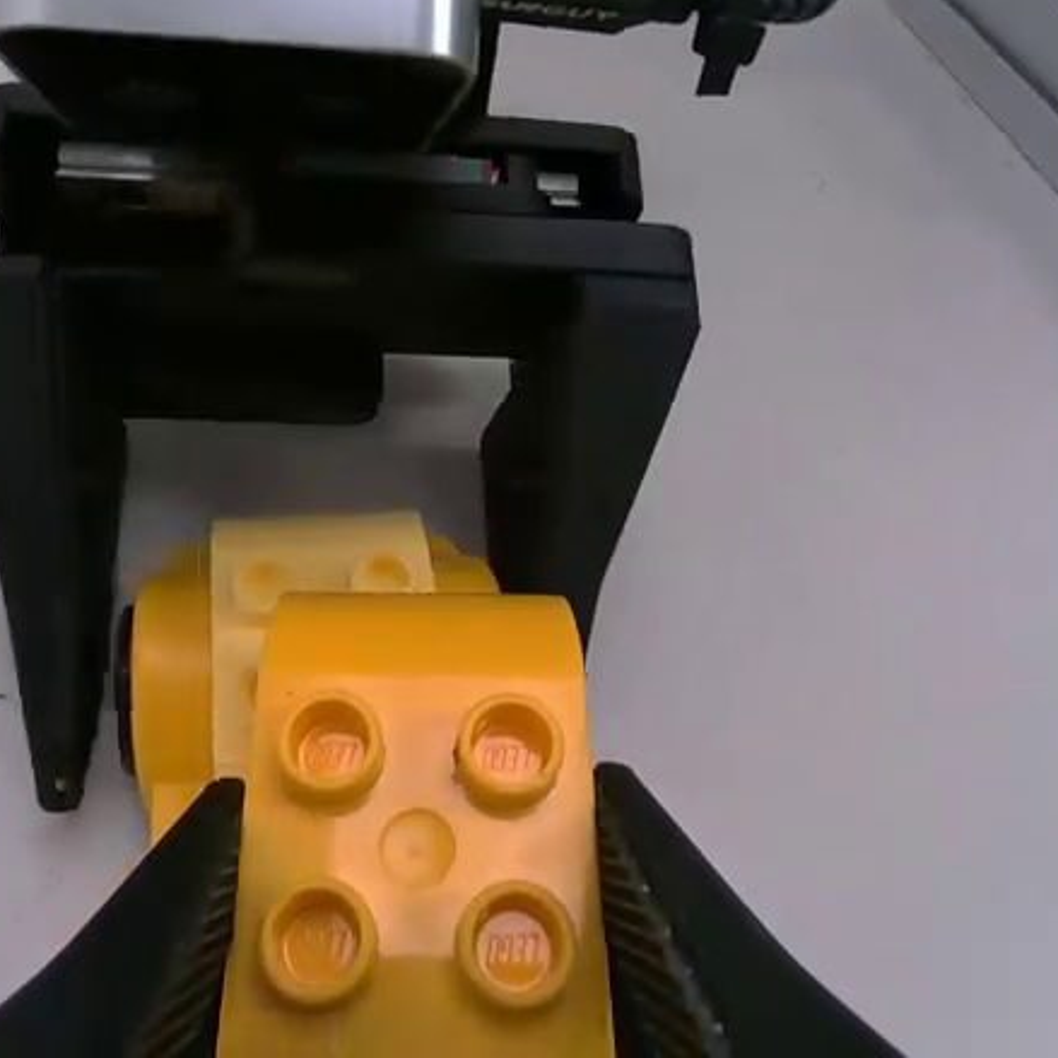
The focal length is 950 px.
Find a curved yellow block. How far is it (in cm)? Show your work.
Location: (418, 849)
Edges: (244, 826), (594, 826)
Apparent size = 594 - 244 = 350 px
Physical size ~ 3.0 cm
Distance from the camera = focal length * physical size / apparent size = 950 * 3.0 / 350 = 8.1 cm
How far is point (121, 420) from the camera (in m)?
0.175
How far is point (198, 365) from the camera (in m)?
0.170
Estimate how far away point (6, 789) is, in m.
0.150
